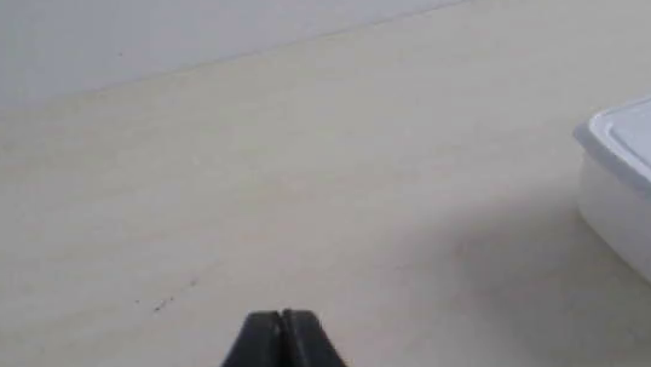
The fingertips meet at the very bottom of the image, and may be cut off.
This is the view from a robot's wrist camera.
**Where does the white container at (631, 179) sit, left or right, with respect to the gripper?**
right

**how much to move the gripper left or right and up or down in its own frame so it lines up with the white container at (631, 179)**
7.1 in to the right, then 1.1 in down

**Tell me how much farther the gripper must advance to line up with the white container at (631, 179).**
approximately 7.6 in

